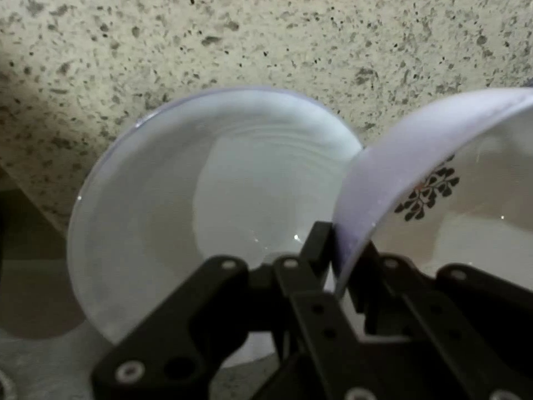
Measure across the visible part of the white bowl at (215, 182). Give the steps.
Real size ≈ 16.0 cm
Edges: (68, 260), (342, 122)
Apparent size = sqrt((342 - 68)^2 + (260 - 122)^2) = 307 px
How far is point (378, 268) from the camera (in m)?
0.126
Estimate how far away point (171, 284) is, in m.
0.254
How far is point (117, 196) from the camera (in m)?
0.212
